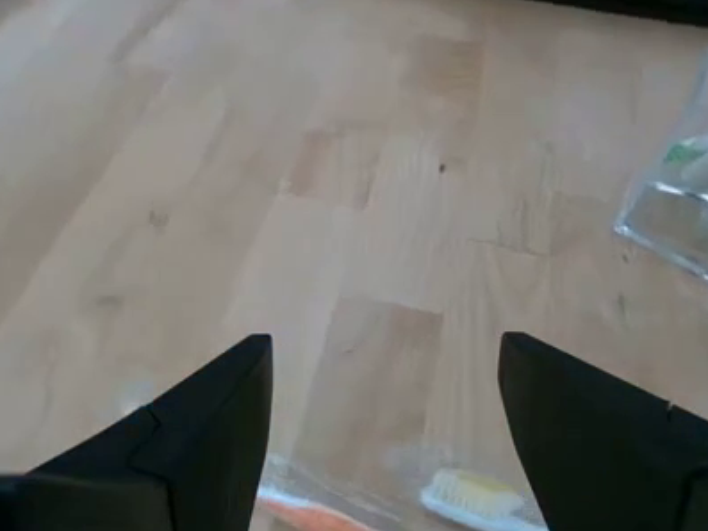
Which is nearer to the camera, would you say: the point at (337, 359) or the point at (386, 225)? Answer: point at (337, 359)
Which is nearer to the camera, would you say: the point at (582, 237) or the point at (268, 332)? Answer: point at (268, 332)
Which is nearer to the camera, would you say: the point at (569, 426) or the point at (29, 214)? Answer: point at (569, 426)
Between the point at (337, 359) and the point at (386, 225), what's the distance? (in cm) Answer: 7.8
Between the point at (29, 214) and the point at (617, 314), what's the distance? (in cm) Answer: 28.8
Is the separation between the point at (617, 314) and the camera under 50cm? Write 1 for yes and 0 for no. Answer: 1
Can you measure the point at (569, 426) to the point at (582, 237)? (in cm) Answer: 23.2
